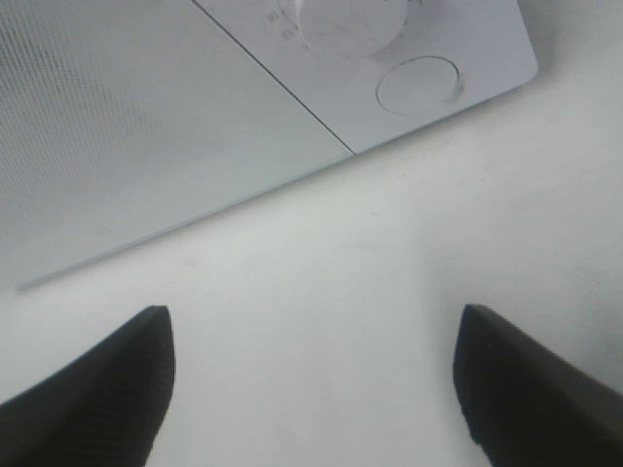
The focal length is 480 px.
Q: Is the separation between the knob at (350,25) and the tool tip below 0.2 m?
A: Yes.
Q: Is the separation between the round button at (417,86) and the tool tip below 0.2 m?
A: Yes.
